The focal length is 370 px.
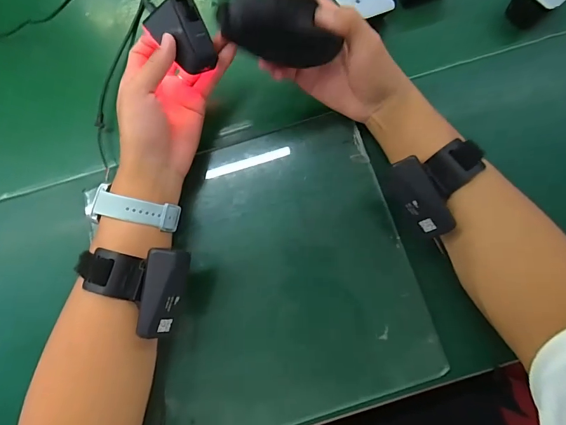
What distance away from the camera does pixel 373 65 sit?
0.998 feet

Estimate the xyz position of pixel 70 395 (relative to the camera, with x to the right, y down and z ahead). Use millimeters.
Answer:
(-164, 138, 299)

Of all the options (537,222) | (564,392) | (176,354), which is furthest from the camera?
(176,354)

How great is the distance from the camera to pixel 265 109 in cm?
42.7

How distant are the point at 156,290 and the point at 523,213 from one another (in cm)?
30.3

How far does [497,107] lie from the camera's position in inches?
15.50

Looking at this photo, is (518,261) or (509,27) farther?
(509,27)

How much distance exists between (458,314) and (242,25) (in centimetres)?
32.0

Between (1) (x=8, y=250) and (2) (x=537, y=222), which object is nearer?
(2) (x=537, y=222)

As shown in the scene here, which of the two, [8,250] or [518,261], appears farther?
[8,250]

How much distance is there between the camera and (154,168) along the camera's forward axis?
1.061 feet

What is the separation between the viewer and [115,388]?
312 mm

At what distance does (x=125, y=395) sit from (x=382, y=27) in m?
0.467

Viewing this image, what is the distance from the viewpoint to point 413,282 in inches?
14.78

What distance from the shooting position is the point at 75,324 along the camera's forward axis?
30.7cm

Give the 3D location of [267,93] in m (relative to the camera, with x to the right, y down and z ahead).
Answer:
(-0.019, -0.146, 0.434)

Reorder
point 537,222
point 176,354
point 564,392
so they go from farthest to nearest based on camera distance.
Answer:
point 176,354
point 537,222
point 564,392

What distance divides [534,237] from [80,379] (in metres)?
0.378

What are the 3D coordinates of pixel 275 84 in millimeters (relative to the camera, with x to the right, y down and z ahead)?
(-9, -158, 436)

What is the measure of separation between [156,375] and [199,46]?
0.302 metres

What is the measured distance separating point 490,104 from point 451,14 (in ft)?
0.420

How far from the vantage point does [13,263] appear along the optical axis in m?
0.408

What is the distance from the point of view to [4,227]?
407 mm
